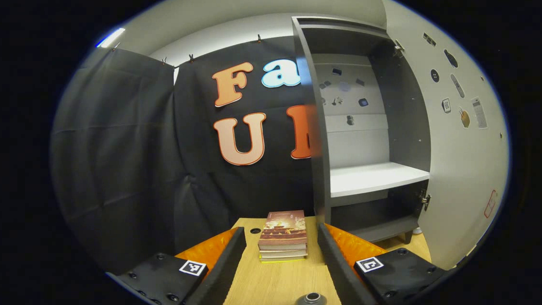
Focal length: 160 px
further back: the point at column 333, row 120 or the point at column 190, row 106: The point at column 190, row 106
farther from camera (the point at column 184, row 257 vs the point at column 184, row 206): The point at column 184, row 206
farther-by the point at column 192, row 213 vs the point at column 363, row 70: 31 cm
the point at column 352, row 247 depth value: 8 cm
